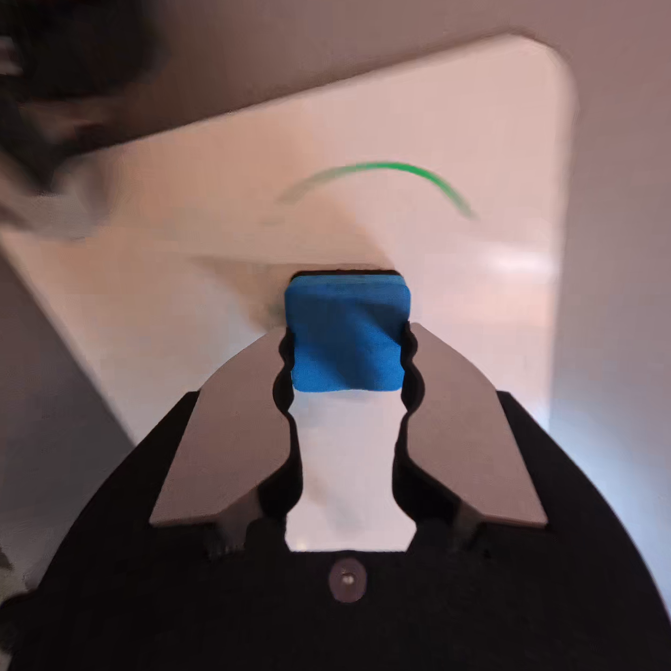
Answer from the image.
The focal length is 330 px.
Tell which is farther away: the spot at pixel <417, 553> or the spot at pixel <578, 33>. spot at pixel <578, 33>
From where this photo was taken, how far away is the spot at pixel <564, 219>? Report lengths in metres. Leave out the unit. 0.14
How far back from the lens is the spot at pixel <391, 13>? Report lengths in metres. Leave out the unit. 0.11
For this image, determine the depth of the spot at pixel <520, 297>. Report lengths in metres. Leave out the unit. 0.15
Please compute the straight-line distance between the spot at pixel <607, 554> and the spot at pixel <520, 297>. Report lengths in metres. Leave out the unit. 0.12
